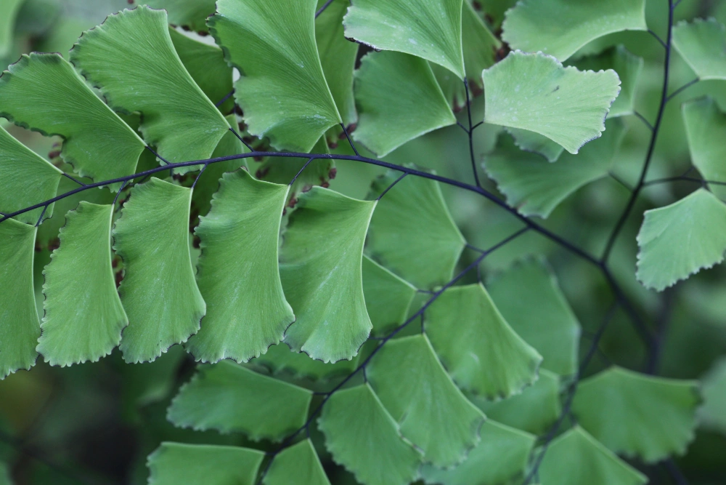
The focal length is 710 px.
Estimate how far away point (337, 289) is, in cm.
7.8
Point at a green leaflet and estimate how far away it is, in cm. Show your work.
Position in the image: (241, 271)
Edges: (235, 360), (247, 172)
Size in the image = sqrt((247 - 235)^2 + (360 - 172)^2) = 188 px
Physical size ≈ 2.0 cm
Depth = focal length * physical size / size in the image = 710 * 2.0 / 188 = 7.6 cm
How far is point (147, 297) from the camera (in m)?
0.07
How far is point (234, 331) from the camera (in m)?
0.07
